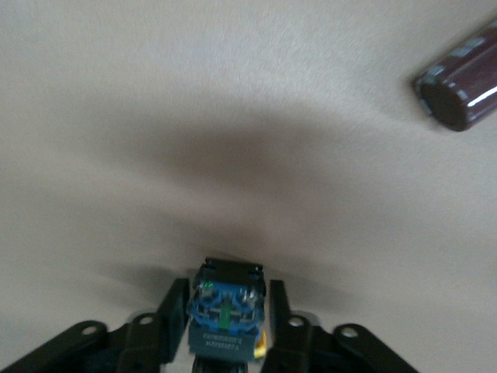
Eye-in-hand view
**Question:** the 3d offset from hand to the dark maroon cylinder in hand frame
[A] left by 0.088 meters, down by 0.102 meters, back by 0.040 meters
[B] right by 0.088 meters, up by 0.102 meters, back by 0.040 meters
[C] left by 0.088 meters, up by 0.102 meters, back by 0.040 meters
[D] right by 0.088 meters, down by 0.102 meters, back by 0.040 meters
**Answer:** B

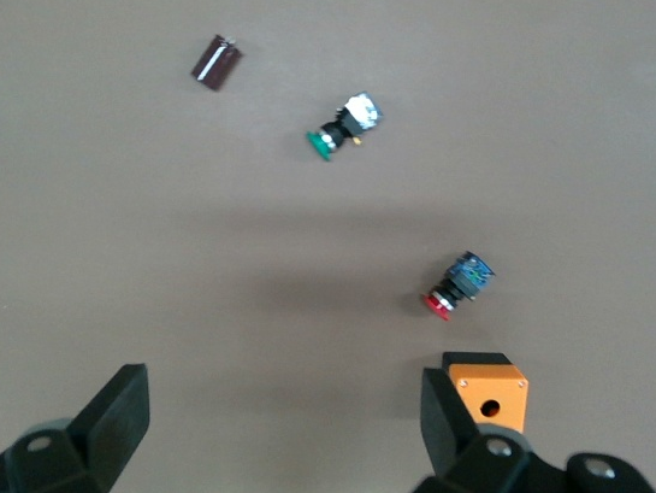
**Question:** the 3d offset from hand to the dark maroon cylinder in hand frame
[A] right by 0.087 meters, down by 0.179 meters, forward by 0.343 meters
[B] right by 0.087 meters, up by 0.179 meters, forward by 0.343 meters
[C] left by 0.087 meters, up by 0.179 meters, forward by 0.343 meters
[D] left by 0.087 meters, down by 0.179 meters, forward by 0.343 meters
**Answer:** C

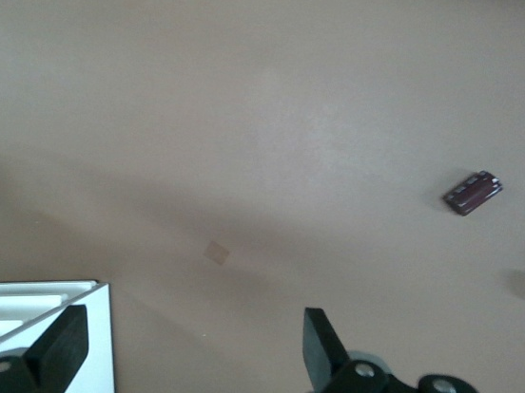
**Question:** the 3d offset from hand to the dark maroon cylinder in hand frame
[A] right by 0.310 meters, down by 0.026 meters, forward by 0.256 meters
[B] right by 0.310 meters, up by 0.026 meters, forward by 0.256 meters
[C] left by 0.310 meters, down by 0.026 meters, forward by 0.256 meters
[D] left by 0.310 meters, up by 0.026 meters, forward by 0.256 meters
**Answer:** B

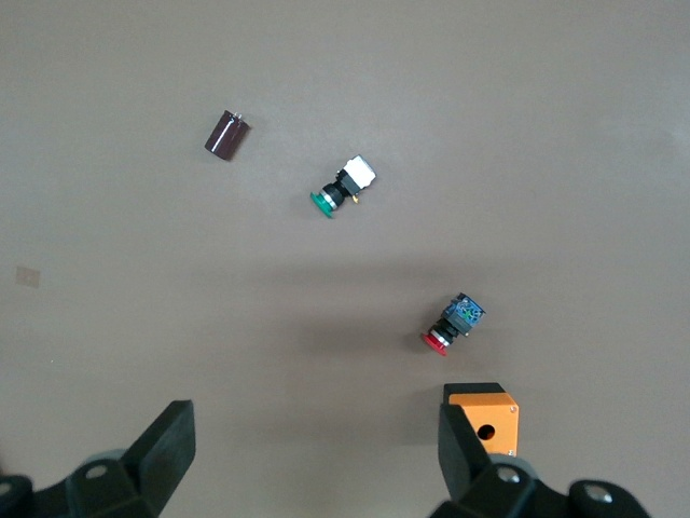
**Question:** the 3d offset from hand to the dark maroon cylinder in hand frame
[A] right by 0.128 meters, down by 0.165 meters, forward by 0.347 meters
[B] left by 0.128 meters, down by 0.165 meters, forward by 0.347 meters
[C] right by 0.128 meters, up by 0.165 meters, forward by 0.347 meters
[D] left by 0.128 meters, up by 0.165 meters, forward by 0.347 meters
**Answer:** D

